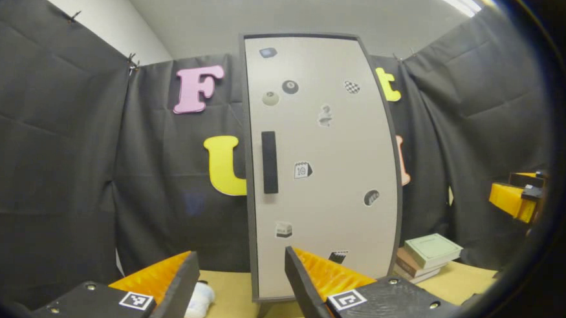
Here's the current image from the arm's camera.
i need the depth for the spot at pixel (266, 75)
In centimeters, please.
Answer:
52.5
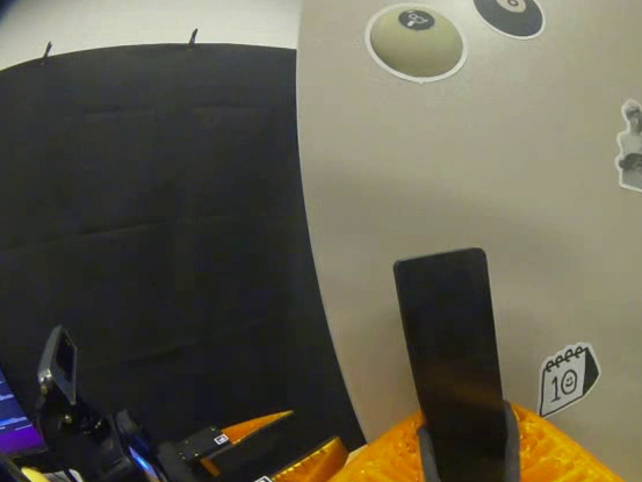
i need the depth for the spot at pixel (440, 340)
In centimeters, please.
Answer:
9.2
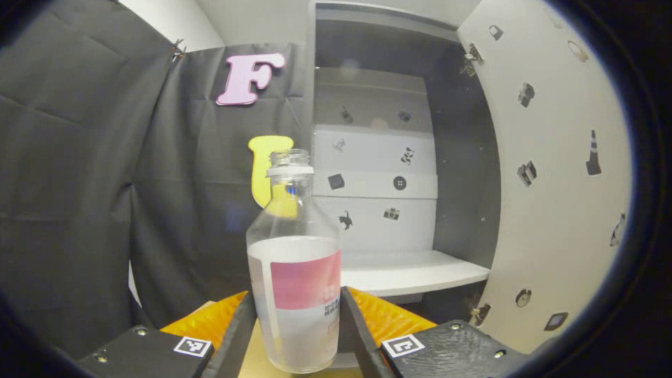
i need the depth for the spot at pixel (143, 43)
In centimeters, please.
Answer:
57.2
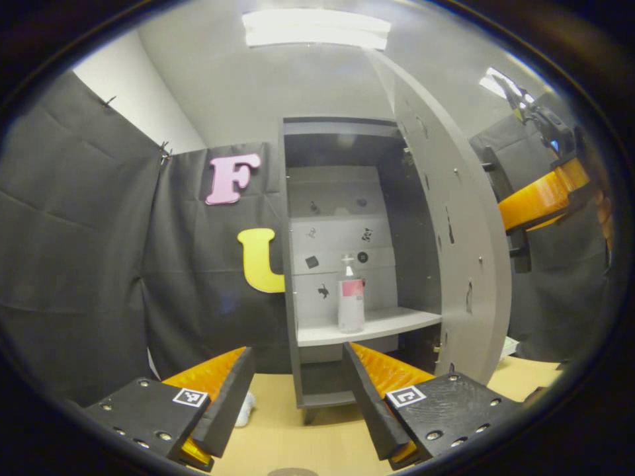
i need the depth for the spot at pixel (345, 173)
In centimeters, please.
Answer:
89.4
